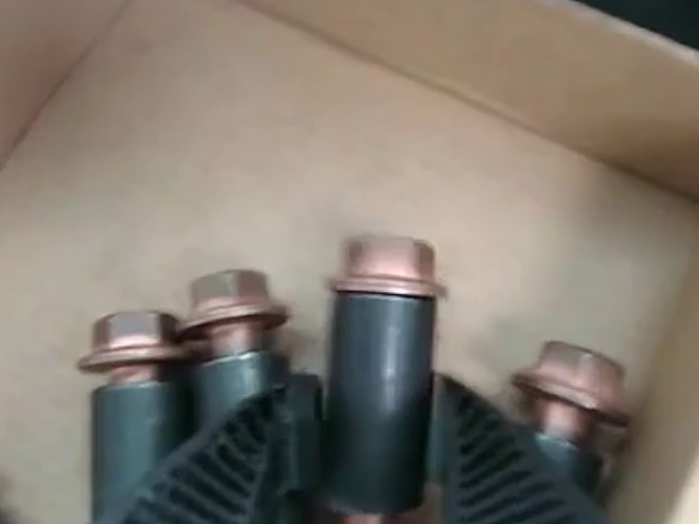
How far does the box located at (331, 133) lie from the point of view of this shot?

Roughly 0.170 meters.

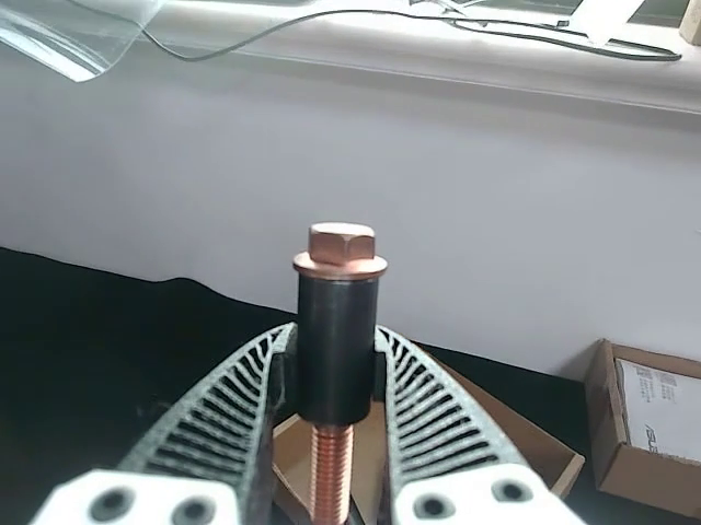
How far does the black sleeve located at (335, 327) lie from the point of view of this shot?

Roughly 0.124 meters.

